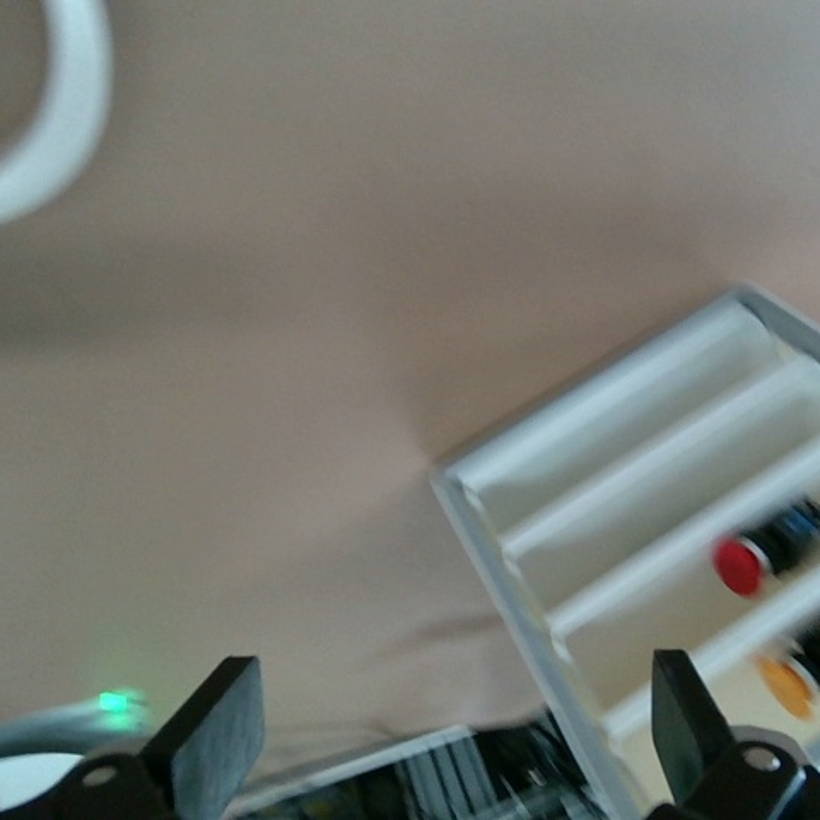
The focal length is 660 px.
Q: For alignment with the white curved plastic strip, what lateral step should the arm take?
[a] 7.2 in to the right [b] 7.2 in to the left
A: b
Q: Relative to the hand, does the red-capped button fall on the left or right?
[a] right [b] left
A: a
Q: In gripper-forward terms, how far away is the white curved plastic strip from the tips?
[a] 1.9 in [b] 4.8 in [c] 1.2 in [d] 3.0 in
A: b
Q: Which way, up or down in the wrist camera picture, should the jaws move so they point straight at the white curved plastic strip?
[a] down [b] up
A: b
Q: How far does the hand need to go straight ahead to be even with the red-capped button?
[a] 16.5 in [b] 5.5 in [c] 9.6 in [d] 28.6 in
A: c
